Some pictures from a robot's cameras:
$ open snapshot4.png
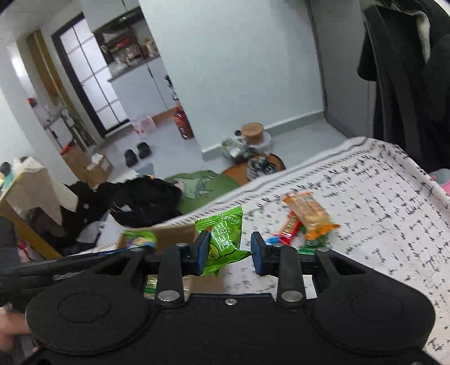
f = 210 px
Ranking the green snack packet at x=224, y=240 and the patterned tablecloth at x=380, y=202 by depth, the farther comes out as the patterned tablecloth.
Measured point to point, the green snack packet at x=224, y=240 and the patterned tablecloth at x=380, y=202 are 307 millimetres apart.
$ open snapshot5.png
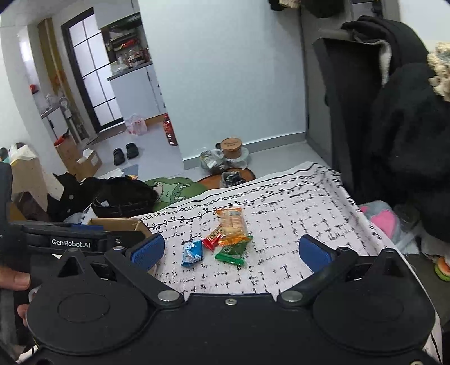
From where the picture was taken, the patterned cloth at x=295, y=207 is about 405 millimetres away.
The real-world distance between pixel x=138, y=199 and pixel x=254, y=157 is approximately 818 millimetres.
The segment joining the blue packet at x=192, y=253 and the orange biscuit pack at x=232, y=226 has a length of 88 millimetres.
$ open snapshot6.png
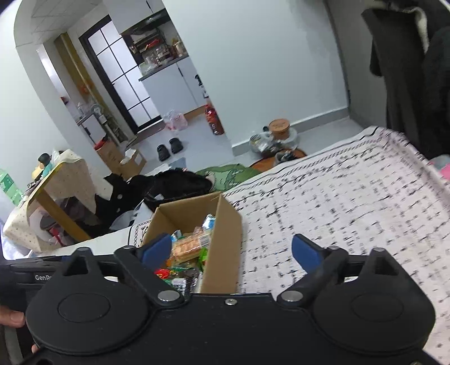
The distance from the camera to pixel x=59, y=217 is 801 millimetres.
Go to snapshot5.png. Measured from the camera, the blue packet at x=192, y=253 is 356 millimetres away.
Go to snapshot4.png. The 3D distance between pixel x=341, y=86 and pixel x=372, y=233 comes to 1109 millimetres.
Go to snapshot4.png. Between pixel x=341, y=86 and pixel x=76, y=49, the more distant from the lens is pixel x=76, y=49.
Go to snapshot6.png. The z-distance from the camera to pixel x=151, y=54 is 2210 millimetres.
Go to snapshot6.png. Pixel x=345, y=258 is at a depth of 77 millimetres.
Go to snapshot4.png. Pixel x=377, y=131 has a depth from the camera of 523 millimetres.
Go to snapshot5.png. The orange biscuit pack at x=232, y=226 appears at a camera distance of 350 millimetres.
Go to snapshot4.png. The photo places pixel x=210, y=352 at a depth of 36 millimetres.
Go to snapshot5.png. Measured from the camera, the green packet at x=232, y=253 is 342 millimetres away.
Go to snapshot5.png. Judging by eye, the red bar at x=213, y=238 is 382 millimetres from the camera.
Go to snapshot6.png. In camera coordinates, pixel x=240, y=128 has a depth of 1412 millimetres.
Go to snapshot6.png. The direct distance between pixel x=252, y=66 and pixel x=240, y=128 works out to 440 millimetres.
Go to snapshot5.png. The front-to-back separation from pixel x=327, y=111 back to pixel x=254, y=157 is 350 millimetres.
